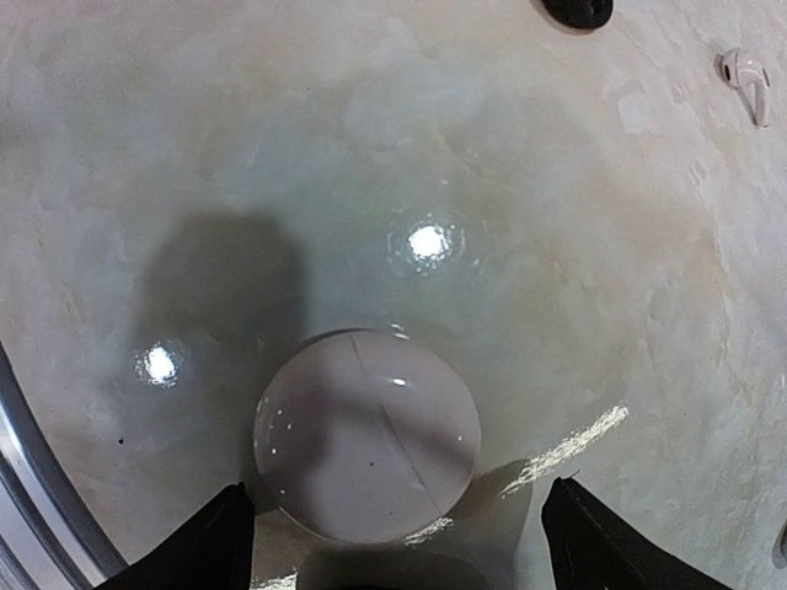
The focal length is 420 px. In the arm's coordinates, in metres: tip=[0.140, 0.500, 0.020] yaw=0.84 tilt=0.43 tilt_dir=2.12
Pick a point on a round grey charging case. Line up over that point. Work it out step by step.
Round grey charging case: pixel (367, 435)
Where the gripper would land: (400, 509)
Gap right in the picture ≈ -0.007 m
Gap up in the picture ≈ 0.022 m
Picture right, in the arm's axes = (cos(yaw), sin(yaw)) = (cos(0.84), sin(0.84)) = (0.667, 0.745)
Picture up, in the arm's axes = (-sin(yaw), cos(yaw)) = (-0.745, 0.667)
Move = gap right * picture right + gap up * picture up = -0.007 * (0.667, 0.745) + 0.022 * (-0.745, 0.667) = (-0.021, 0.009) m
New position = tip + move = (0.140, 0.500) + (-0.021, 0.009) = (0.119, 0.509) m
Length of the move = sqrt((-0.021)^2 + 0.009^2) = 0.023 m
Lined up before moving (within 0.02 m)? 0.023 >= 0.02, so no
